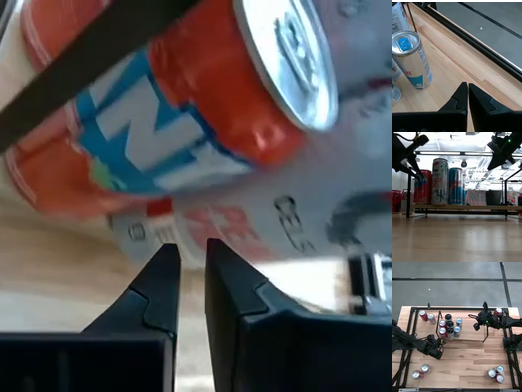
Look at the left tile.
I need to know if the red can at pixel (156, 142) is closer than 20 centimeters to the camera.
Yes.
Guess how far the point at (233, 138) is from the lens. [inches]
4.9 inches.
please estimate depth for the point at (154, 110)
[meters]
0.128 meters.
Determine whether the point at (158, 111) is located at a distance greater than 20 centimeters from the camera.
No.
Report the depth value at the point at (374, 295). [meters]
0.617 meters.
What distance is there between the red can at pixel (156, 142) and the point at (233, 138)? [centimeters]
3.1 centimeters.
